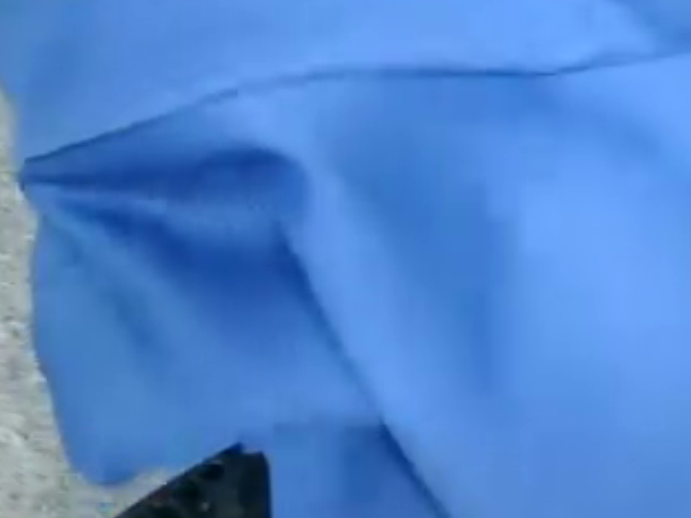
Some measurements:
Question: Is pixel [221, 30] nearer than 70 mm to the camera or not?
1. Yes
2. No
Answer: 2

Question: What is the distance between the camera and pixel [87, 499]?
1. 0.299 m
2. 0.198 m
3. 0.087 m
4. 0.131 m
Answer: 2

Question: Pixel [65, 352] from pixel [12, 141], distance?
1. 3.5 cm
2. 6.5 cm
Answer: 1

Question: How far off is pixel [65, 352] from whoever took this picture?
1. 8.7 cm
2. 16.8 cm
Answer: 2

